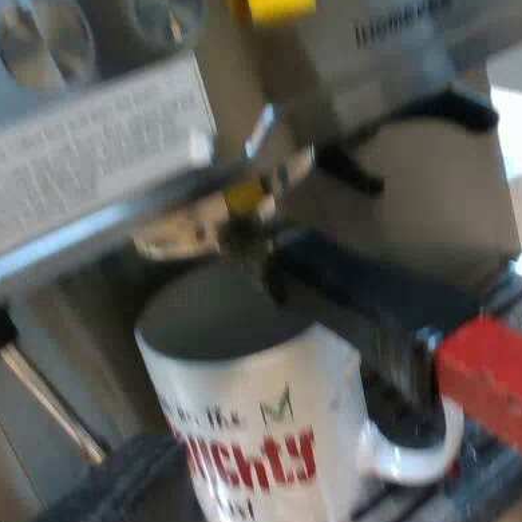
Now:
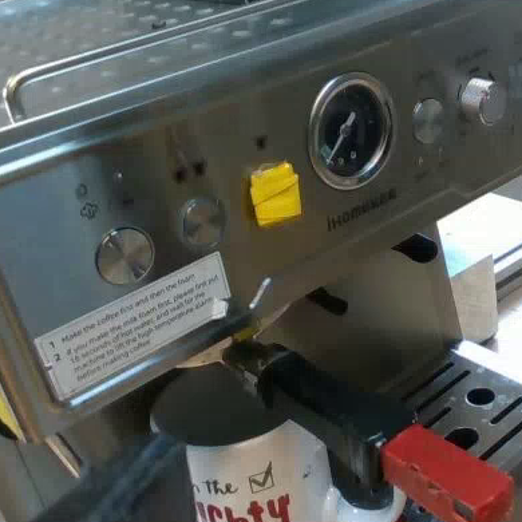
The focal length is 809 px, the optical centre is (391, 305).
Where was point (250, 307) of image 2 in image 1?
[247, 150]
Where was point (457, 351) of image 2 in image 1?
[515, 266]
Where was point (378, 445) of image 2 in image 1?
[430, 344]
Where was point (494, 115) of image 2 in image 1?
out of view
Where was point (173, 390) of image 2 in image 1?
[163, 297]
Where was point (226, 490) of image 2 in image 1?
[233, 421]
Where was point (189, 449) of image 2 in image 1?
[183, 365]
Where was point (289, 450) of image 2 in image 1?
[312, 371]
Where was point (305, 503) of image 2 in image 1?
[334, 441]
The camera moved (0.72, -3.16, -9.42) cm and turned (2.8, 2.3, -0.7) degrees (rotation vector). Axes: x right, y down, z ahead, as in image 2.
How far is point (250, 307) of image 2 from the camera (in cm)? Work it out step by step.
Same point in image 1: (247, 150)
Lens distortion: small
Without the rotation = (247, 150) rotated by (-2.8, -2.3, 0.7) degrees = (216, 188)
Shift in y = 188 - 307 = -119 px
Pixels from centre = 188 - 305 = -117 px
Depth = (focal length × move down - pixels from centre × move ahead) / shift = (809 × (-3.16) - (-117) × (-9.42)) / (-119) = (-2556.44 - 1102.14) / (-119) = -3658.58 / (-119) = 30.7 cm
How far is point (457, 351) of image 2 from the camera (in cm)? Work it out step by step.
Same point in image 1: (515, 266)
Lens distortion: small
Without the rotation = (515, 266) rotated by (-2.8, -2.3, 0.7) degrees = (482, 307)
Shift in y = 307 - 351 = -44 px
Pixels from centre = 307 - 305 = 2 px
Depth = (focal length × move down - pixels from centre × move ahead) / shift = (809 × (-3.16) - 2 × (-9.42)) / (-44) = (-2556.44 - (-18.84)) / (-44) = -2537.6 / (-44) = 57.7 cm
